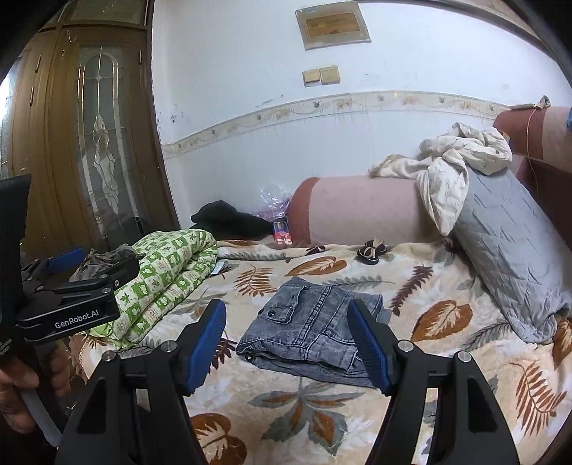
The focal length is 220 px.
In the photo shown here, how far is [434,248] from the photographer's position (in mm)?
517

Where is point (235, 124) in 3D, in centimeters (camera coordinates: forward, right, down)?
(99.5, -25.9, -62.4)

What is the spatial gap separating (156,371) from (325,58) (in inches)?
44.13

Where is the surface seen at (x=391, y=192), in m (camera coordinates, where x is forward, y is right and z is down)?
(0.680, 0.365, -0.181)

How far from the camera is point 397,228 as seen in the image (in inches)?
25.44

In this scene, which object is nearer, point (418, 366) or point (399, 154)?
point (418, 366)

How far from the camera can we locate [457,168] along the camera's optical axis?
1.597ft

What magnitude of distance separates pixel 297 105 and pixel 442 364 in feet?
3.446

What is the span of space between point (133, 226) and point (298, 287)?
41.81 inches

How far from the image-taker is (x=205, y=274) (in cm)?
64.1

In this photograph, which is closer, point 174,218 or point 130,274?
point 130,274

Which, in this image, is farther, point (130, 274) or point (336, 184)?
point (336, 184)

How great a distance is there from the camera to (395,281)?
1.626ft

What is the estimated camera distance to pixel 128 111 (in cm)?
84.8

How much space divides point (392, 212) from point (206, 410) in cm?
72.0

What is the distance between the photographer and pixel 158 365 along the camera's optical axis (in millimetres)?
67

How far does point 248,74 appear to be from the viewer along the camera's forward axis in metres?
0.851
